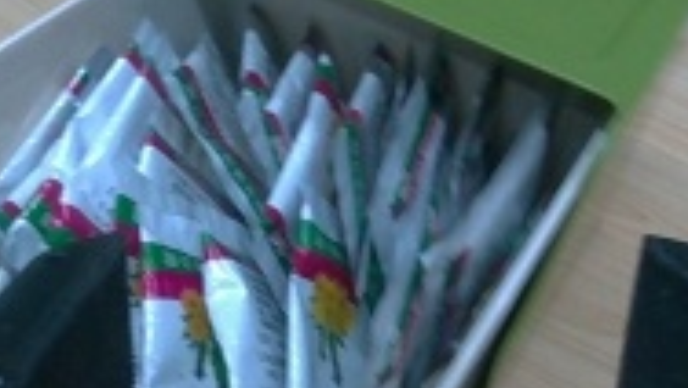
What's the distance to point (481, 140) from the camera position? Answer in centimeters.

approx. 23.1 centimeters

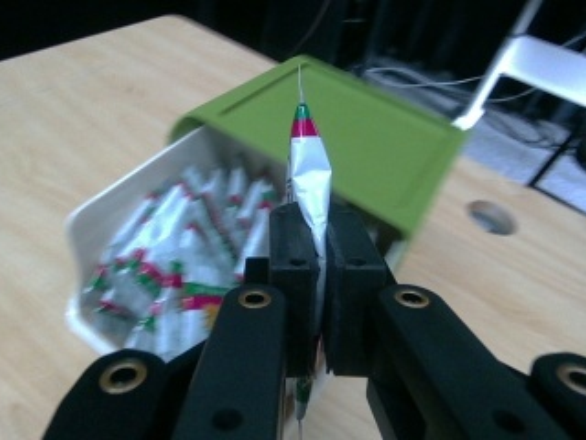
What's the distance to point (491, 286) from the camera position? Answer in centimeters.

approx. 35.4 centimeters

